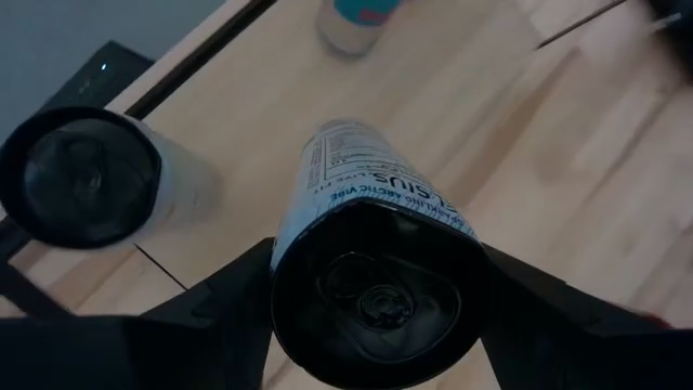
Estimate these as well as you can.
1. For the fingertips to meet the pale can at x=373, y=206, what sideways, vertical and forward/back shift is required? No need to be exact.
Left: 0in / up: 1in / back: 1in.
